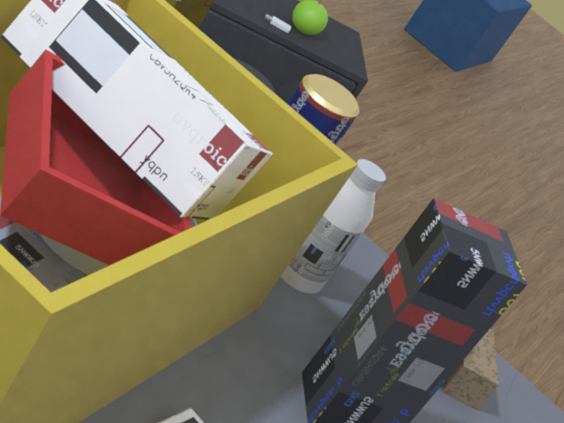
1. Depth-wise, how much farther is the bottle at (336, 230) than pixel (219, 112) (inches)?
8.1
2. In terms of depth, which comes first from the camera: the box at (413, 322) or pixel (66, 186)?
pixel (66, 186)
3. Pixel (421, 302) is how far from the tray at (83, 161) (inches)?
10.6
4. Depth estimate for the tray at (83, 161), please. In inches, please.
32.2
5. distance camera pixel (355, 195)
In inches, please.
39.1
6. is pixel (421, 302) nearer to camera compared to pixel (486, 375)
yes
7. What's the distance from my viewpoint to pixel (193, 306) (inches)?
31.5
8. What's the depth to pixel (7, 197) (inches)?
28.6
